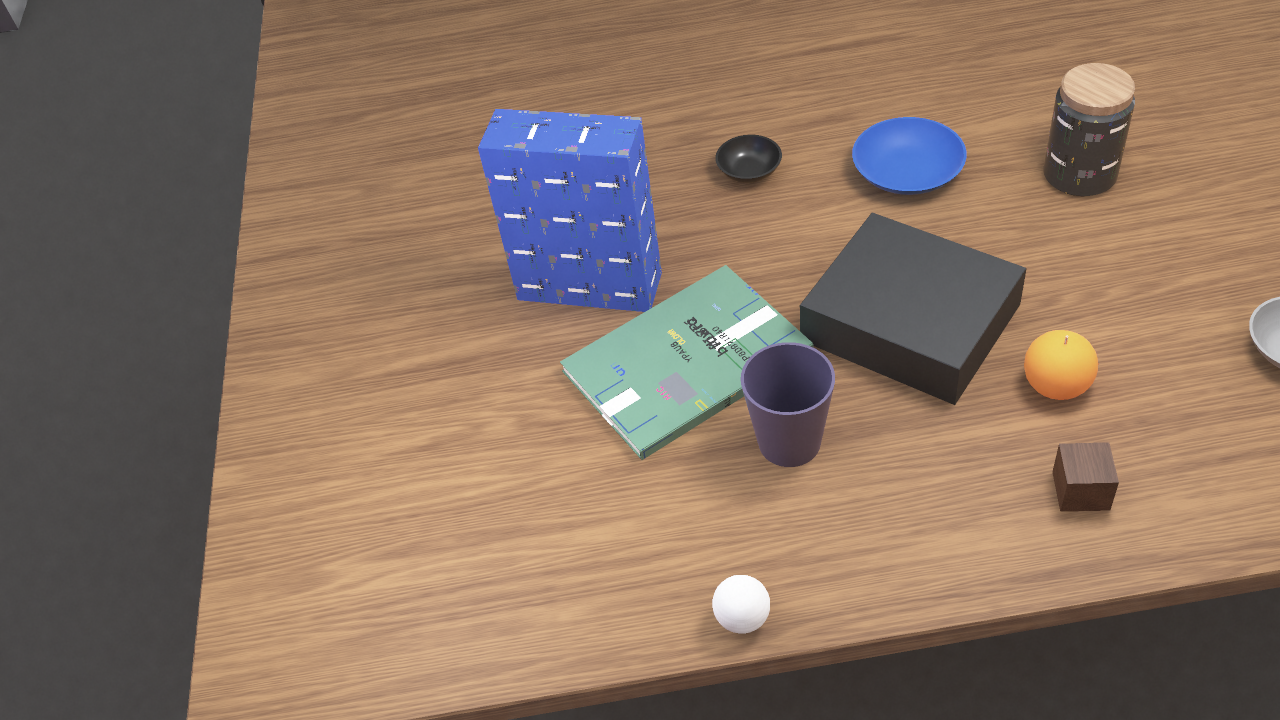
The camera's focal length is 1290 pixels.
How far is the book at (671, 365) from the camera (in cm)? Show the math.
True span ≈ 21.7 cm
Endpoints: (599, 411), (770, 305)
Apparent span = √((770 − 599)² + (411 − 305)²) = 201 px
Depth = focal length × true span ÷ apparent span = 1290 × 21.7 ÷ 201 = 139.3 cm
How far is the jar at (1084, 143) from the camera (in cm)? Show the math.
True span ≈ 14.1 cm
Endpoints: (1073, 194), (1103, 64)
Apparent span = √((1103 − 1073)² + (194 − 64)²) = 133 px
Depth = focal length × true span ÷ apparent span = 1290 × 14.1 ÷ 133 = 136.8 cm
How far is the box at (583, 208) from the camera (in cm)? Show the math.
True span ≈ 16.0 cm
Endpoints: (497, 220), (651, 199)
Apparent span = √((651 − 497)² + (220 − 199)²) = 155 px
Depth = focal length × true span ÷ apparent span = 1290 × 16.0 ÷ 155 = 133.2 cm
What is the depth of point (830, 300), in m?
1.293
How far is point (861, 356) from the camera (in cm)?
129.4
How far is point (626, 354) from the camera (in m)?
1.330
